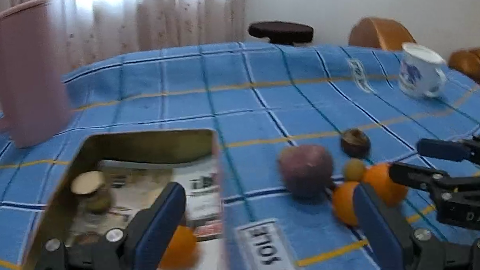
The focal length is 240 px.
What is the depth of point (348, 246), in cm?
17.2
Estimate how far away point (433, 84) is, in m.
0.427
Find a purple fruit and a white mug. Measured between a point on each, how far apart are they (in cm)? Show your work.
Purple fruit: at (306, 166), depth ≈ 20.0 cm
White mug: at (423, 77), depth ≈ 42.6 cm
Gap in the image plane ≈ 32.0 cm
Depth gap = 42.6 - 20.0 = 22.6 cm
Total distance = sqrt(gap in the image plane^2 + depth gap^2) = sqrt(32.0^2 + 22.6^2) = 39.2 cm
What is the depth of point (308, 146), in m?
0.215
